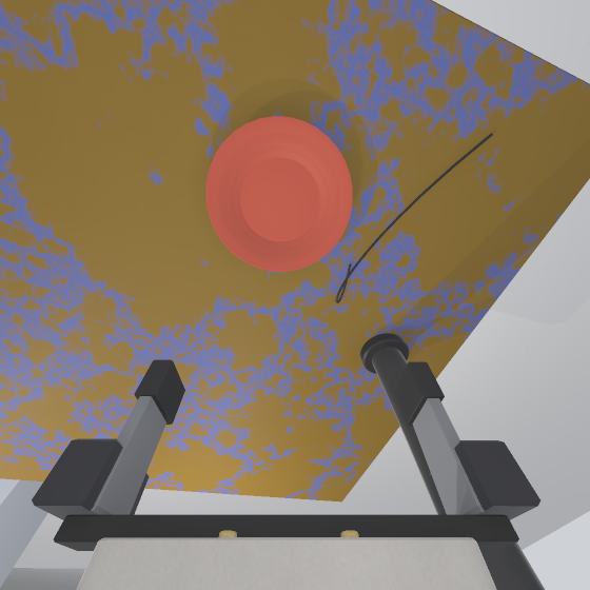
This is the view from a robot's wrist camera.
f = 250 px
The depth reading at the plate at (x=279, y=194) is 34.2 cm.
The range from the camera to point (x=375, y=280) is 42.0 cm.
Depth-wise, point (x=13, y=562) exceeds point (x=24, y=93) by 88.6 cm.
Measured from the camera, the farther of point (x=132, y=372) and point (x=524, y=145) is point (x=132, y=372).
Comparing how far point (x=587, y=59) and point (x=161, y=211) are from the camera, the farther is point (x=587, y=59).
